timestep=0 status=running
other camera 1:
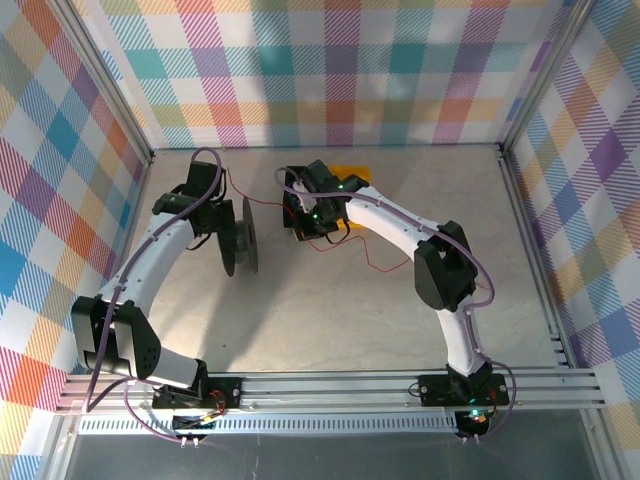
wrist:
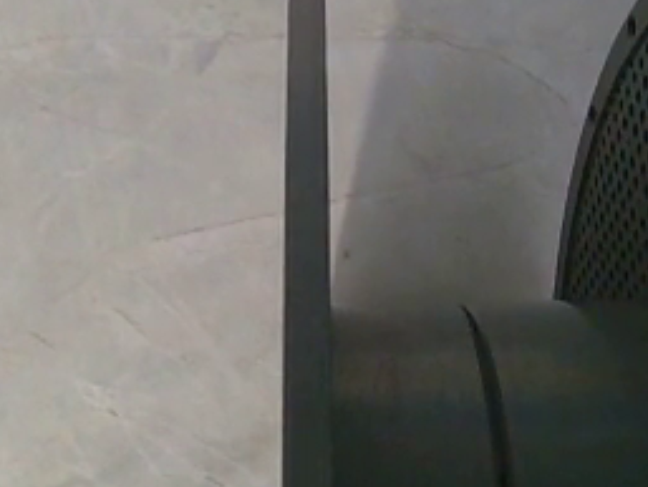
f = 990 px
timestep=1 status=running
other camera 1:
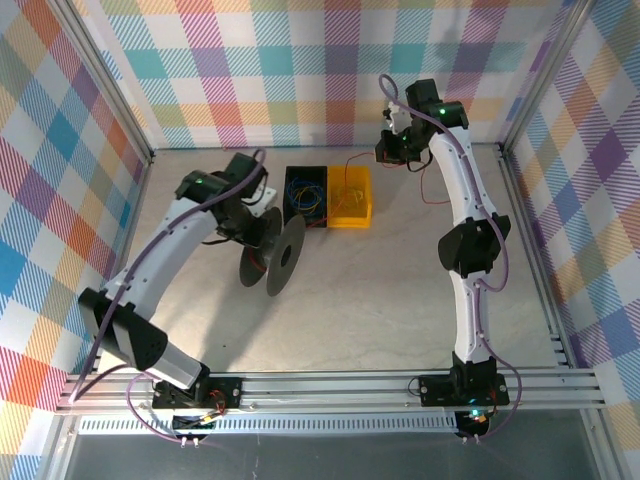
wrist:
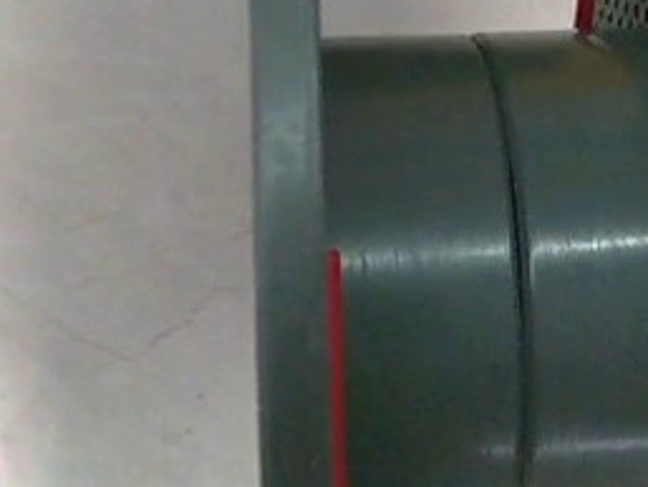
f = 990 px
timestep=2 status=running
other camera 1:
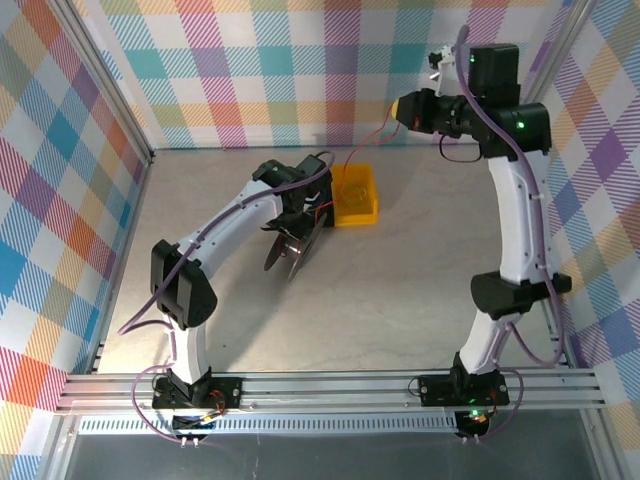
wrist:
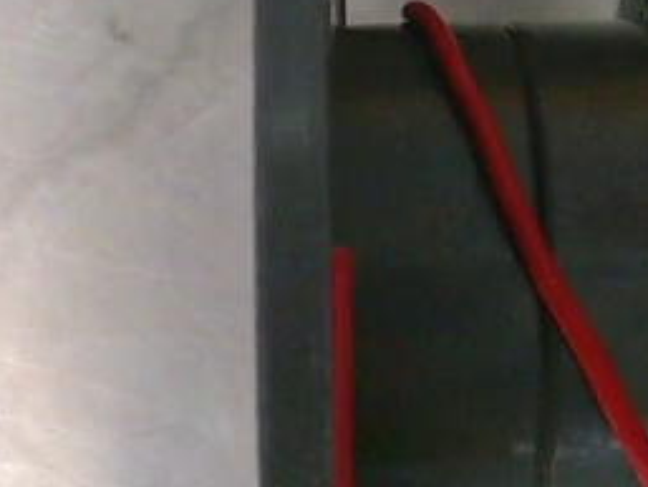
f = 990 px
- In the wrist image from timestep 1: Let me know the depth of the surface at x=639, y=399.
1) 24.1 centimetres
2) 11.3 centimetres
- 2
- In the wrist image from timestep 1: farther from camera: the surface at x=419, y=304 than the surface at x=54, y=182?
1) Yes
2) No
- 2
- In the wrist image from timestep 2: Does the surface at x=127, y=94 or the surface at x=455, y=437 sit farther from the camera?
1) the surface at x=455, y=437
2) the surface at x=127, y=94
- 2
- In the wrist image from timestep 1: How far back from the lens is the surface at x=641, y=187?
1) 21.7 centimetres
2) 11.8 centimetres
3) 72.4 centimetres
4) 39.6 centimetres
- 2
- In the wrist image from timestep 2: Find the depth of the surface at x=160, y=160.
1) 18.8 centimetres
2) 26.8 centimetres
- 2
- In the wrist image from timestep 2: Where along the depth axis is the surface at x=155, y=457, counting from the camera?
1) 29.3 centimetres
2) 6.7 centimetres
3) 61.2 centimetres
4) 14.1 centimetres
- 1
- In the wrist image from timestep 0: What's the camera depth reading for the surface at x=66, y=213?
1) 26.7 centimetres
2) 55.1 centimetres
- 1
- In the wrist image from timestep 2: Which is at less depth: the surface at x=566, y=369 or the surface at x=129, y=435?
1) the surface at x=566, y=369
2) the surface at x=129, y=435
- 1
